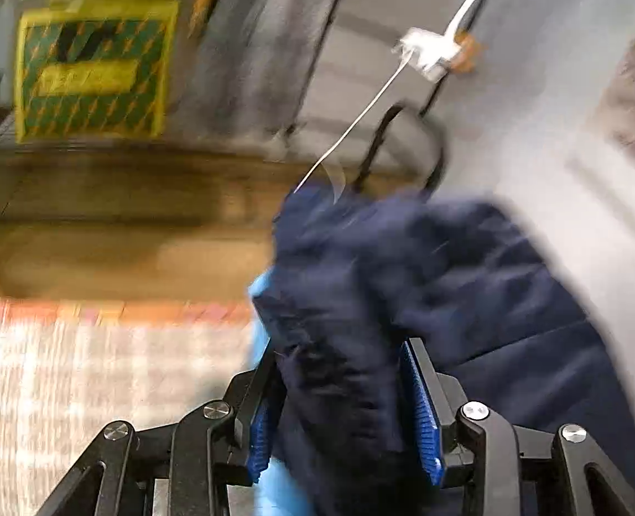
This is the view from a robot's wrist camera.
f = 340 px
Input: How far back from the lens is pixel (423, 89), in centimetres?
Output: The depth of pixel (423, 89) is 116.7 cm.
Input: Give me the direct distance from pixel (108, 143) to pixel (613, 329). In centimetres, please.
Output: Taking depth into account, pixel (108, 143) and pixel (613, 329) are 125.8 cm apart.
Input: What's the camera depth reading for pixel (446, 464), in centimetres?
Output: The z-distance from the camera to pixel (446, 464) is 6.3 cm.
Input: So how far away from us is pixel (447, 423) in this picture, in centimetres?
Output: The z-distance from the camera to pixel (447, 423) is 7.2 cm.
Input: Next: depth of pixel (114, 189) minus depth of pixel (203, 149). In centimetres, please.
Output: Measured from the camera, pixel (114, 189) sits behind pixel (203, 149) by 11.5 cm.
